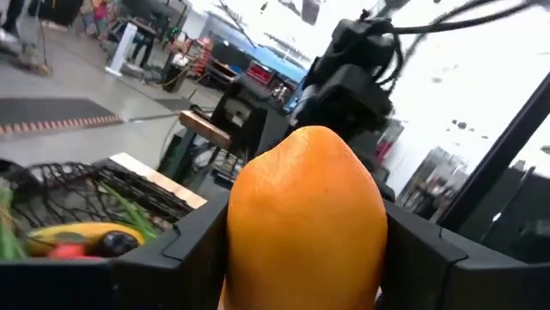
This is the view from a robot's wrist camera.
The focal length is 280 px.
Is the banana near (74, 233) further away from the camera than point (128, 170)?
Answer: No
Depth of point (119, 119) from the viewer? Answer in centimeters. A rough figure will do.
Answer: Around 321 cm
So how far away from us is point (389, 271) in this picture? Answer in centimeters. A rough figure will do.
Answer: Around 8 cm
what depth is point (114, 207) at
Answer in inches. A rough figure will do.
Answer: Around 20 in
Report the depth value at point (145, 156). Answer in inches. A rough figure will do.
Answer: Around 109 in
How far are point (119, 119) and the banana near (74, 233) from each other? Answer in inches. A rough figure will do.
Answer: Around 128 in
